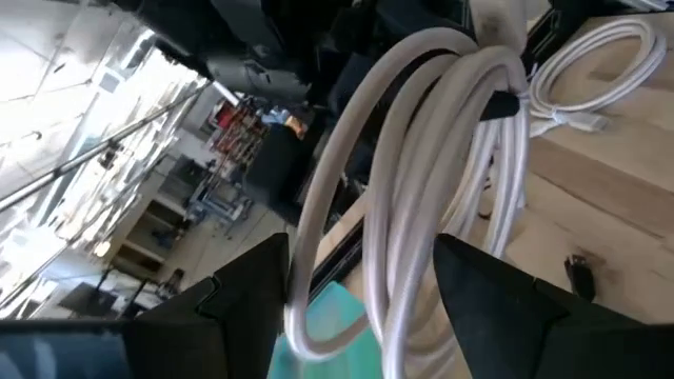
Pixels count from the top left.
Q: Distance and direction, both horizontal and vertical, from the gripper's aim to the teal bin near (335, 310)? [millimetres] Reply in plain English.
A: Needs 17 mm to the left and 295 mm down to point at the teal bin near (335, 310).
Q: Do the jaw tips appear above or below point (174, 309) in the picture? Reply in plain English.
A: The jaw tips appear above point (174, 309) in the picture.
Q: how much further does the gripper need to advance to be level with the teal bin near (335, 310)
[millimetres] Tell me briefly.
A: That'd be 336 mm.
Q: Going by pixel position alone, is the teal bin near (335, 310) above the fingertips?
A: No.
